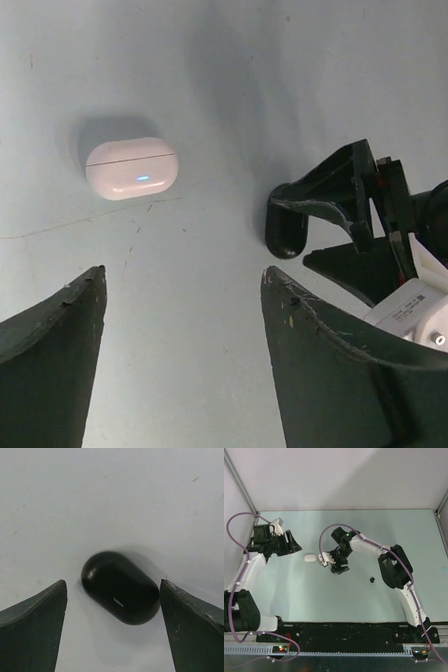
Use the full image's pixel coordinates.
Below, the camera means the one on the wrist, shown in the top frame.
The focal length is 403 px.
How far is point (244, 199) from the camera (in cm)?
35.0
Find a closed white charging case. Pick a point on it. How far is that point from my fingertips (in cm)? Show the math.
Where the fingertips would meet: at (182, 276), depth ≈ 14.9 cm
Closed white charging case: at (131, 168), depth ≈ 27.2 cm
Ahead = object depth - fingertip depth = 27.2 - 14.9 = 12.3 cm
Right of the fingertips ≈ -3.6 cm
Down from the fingertips ≈ -5.7 cm
Total distance = sqrt(ahead^2 + right^2 + down^2) = sqrt(12.3^2 + (-3.6)^2 + (-5.7)^2) = 14.0 cm
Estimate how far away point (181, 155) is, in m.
0.317
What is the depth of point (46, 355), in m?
0.085
